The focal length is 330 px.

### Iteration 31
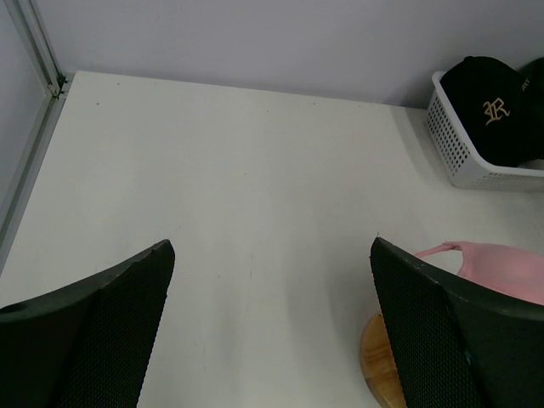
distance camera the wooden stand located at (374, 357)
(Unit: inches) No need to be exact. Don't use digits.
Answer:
Seventeen inches.
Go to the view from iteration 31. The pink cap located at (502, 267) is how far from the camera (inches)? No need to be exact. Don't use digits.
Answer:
Eleven inches.

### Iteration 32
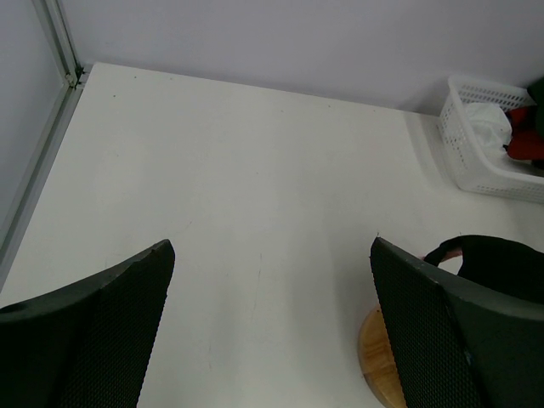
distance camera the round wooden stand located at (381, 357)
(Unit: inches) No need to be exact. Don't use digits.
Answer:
Seventeen inches.

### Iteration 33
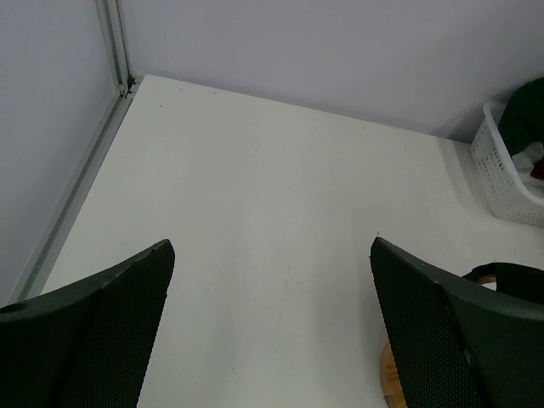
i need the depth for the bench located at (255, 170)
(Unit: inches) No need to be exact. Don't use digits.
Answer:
Twenty-three inches.
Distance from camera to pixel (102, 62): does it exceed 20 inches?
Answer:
Yes.
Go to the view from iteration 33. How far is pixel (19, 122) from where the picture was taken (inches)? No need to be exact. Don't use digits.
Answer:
Sixteen inches.
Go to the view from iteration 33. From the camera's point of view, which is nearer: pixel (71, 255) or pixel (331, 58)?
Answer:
Pixel (71, 255).
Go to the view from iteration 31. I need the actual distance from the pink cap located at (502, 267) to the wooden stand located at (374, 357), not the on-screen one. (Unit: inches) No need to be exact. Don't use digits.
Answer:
Eight inches.
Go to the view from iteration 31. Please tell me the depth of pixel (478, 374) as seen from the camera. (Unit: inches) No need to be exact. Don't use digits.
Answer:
Three inches.
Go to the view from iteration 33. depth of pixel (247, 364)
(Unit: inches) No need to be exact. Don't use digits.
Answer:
Sixteen inches.
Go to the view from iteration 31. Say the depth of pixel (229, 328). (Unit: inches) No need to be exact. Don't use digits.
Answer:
Seventeen inches.
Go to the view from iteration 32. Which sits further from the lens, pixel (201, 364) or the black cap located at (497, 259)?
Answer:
Pixel (201, 364).
